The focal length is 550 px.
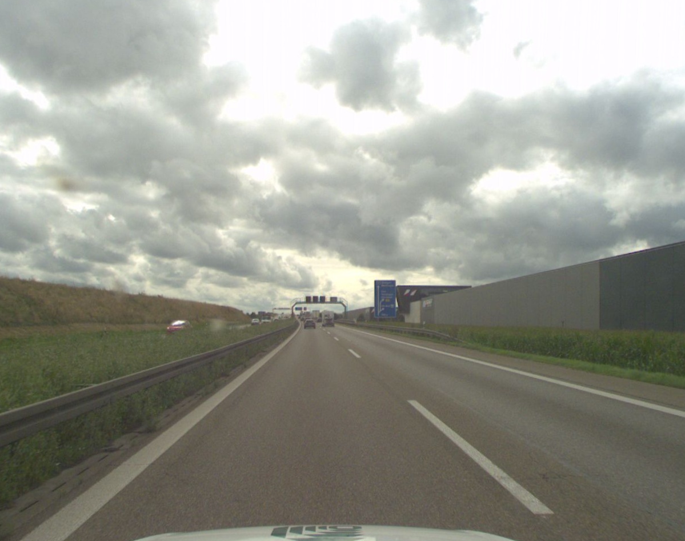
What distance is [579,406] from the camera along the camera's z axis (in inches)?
374

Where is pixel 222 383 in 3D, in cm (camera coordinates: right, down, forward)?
(-300, 274, 1332)

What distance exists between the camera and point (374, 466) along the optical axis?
5587 mm

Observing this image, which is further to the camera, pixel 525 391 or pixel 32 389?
pixel 525 391

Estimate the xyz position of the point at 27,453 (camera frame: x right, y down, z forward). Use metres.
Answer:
(-2.95, 1.68, 4.88)

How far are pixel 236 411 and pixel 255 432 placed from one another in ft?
6.16

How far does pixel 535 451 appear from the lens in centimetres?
625

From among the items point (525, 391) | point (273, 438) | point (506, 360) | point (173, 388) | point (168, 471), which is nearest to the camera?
point (168, 471)

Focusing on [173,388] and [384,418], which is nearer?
[384,418]

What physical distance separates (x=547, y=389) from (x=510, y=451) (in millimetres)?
5985

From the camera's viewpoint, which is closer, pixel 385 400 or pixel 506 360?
pixel 385 400

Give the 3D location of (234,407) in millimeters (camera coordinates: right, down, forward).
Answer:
(-1954, 2405, 9602)

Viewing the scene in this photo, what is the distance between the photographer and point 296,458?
234 inches

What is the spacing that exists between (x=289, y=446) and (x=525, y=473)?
270 centimetres

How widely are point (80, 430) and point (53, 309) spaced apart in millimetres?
49340

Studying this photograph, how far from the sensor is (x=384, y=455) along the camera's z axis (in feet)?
20.1

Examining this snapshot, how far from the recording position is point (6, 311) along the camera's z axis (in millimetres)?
41809

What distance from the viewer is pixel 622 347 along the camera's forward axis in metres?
27.0

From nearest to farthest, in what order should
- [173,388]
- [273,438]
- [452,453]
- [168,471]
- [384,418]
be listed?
[168,471], [452,453], [273,438], [384,418], [173,388]

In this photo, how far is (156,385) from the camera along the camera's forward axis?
916cm

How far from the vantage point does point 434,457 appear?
6.00m

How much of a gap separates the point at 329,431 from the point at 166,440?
216 centimetres

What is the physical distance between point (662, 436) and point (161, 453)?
20.3ft
